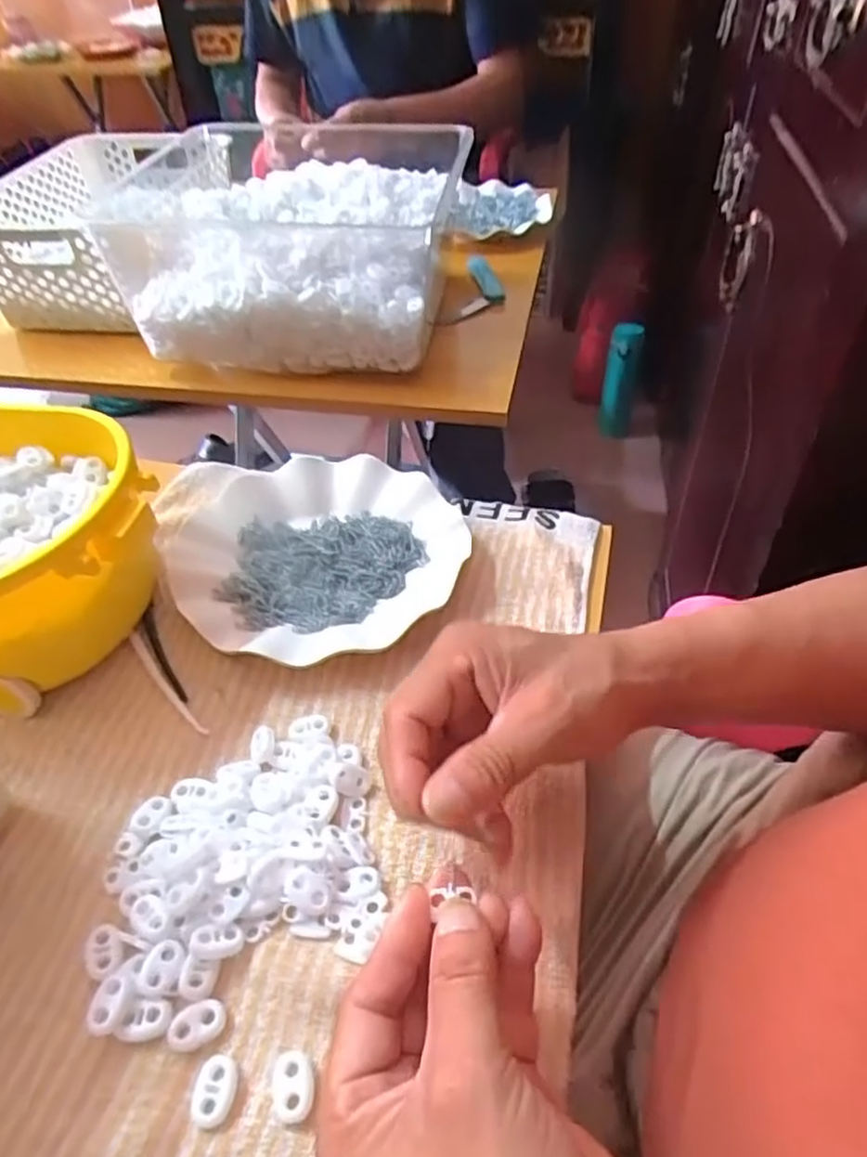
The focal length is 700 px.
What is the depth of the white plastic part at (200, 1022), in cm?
28.5
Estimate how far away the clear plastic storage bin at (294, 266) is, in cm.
72.2
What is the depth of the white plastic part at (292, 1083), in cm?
27.1
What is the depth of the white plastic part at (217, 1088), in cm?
27.0
